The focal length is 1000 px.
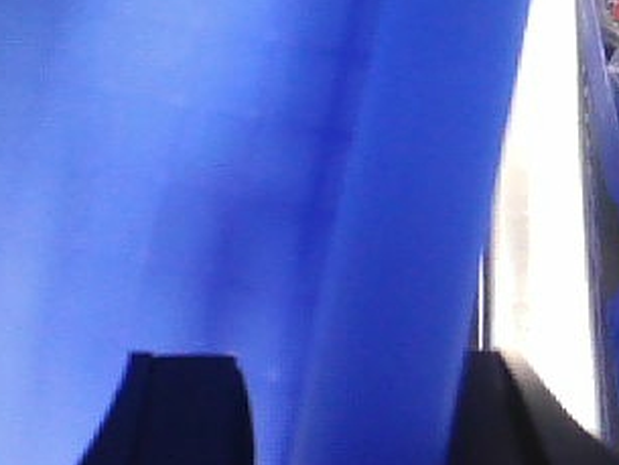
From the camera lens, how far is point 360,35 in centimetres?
26.5

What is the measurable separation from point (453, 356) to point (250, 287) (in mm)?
176

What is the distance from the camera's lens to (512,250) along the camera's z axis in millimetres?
355

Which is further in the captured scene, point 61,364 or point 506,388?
point 61,364

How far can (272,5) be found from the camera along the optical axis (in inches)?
10.51

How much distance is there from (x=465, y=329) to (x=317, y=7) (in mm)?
193

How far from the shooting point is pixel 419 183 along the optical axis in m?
0.086

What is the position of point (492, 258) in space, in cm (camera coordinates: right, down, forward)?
(6.4, 0.9, 35.5)

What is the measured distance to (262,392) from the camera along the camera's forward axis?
0.833 ft

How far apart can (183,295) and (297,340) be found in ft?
0.103

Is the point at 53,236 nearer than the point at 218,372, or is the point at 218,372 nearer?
the point at 218,372

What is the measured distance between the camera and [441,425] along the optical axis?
0.289 ft

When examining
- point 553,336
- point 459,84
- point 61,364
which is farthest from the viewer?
point 553,336

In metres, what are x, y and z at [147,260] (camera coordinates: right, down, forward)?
(-0.042, 0.007, 0.263)

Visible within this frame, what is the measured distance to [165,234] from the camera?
10.37 inches

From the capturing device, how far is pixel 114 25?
0.273 metres

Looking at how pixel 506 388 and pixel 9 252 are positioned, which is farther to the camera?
pixel 9 252

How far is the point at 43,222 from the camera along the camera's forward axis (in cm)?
26.7

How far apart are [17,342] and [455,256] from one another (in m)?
0.201

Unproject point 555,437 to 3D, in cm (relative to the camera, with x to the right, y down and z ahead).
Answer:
(2.2, 1.8, 9.3)

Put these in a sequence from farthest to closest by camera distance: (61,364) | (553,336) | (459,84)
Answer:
(553,336) → (61,364) → (459,84)

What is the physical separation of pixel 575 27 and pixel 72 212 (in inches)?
8.20
